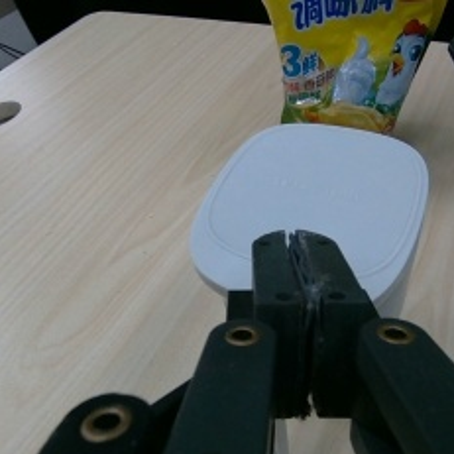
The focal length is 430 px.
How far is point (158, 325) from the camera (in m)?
0.257
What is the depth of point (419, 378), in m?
0.061
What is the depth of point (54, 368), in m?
0.246
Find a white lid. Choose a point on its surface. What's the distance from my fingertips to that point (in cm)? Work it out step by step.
Where the fingertips would meet: at (294, 264), depth ≈ 11.4 cm
White lid: at (323, 193), depth ≈ 15.2 cm
Ahead = object depth - fingertip depth = 15.2 - 11.4 = 3.8 cm
Right of the fingertips ≈ 1.4 cm
Down from the fingertips ≈ -2.3 cm
Total distance = sqrt(ahead^2 + right^2 + down^2) = sqrt(3.8^2 + 1.4^2 + (-2.3)^2) = 4.7 cm
